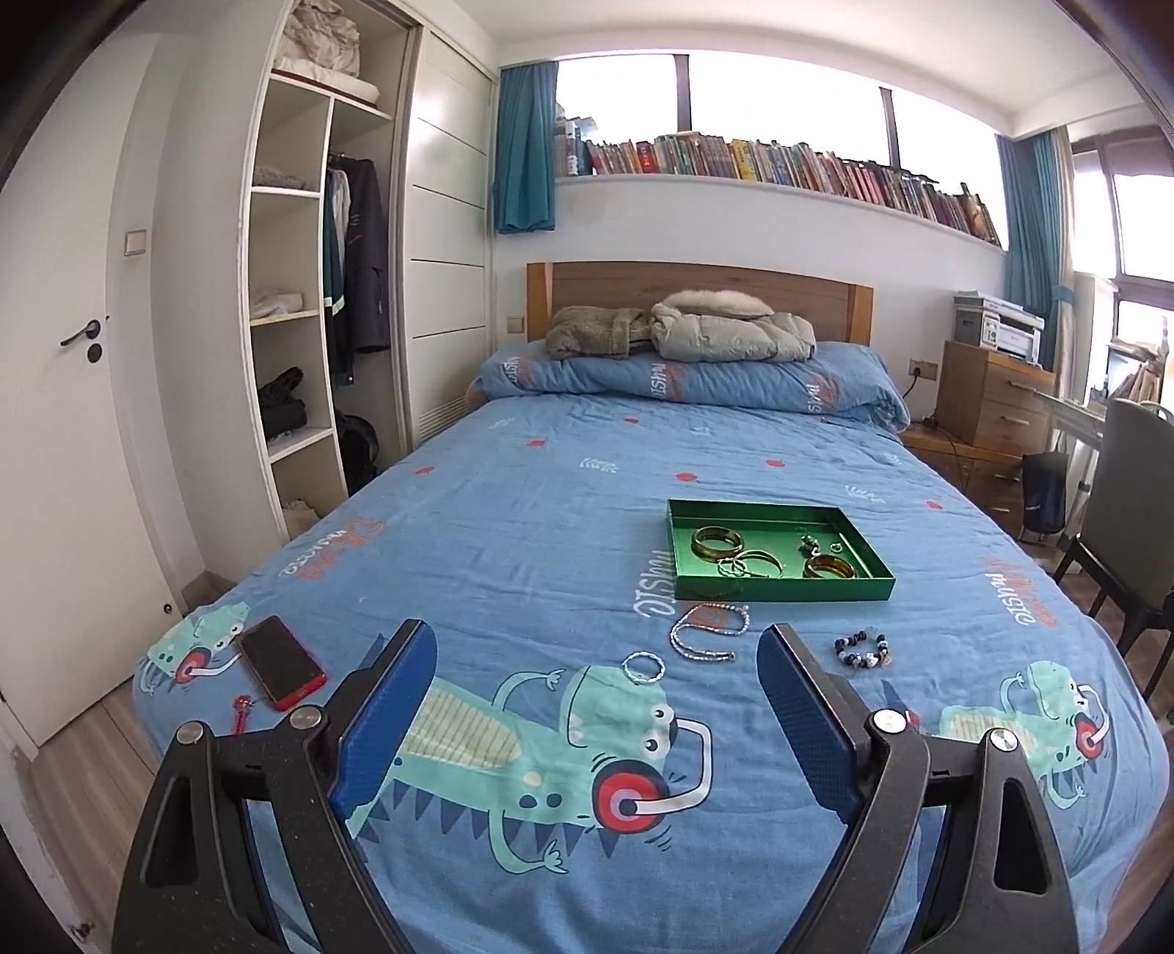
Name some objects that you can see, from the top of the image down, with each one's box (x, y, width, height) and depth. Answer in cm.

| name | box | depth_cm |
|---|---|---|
| blue curtain | [494, 62, 64, 171] | 168.5 |
| book | [636, 141, 24, 33] | 164.0 |
| gray folded blanket | [651, 303, 165, 60] | 143.4 |
| gray folded blanket | [545, 306, 106, 54] | 150.1 |
| green tray | [668, 500, 227, 102] | 68.2 |
| gold bangle | [690, 525, 55, 38] | 66.2 |
| gold bangle | [803, 553, 54, 26] | 57.2 |
| smartphone with red case | [236, 616, 91, 95] | 39.7 |
| dark beaded bracelet | [834, 627, 58, 42] | 40.5 |

